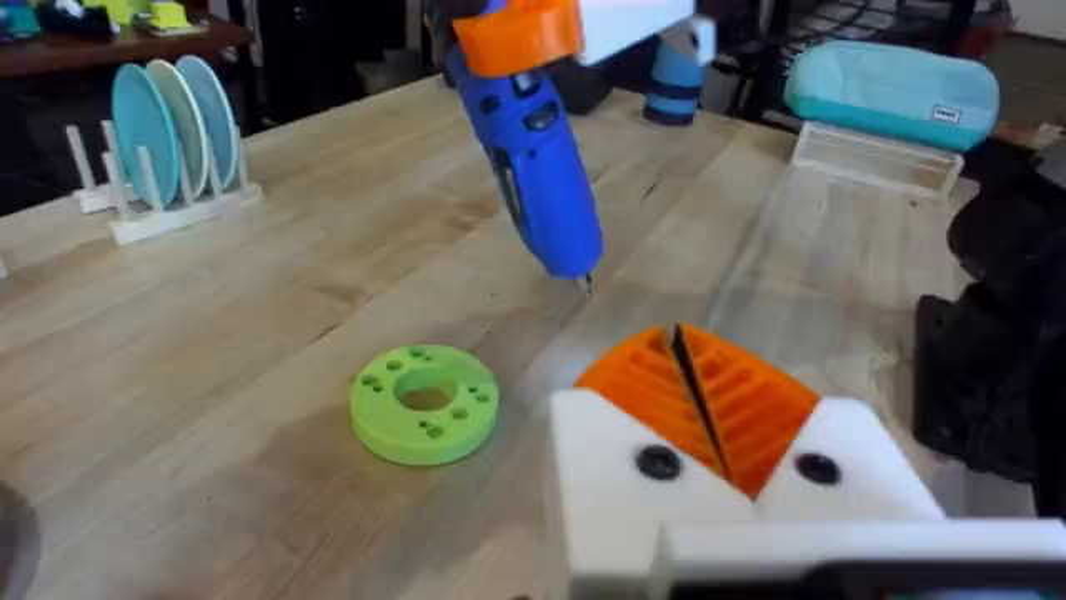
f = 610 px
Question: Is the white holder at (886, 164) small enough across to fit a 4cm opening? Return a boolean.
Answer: false

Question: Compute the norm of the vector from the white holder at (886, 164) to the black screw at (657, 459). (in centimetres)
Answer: 78.9cm

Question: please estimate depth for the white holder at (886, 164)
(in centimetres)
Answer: 75.1cm

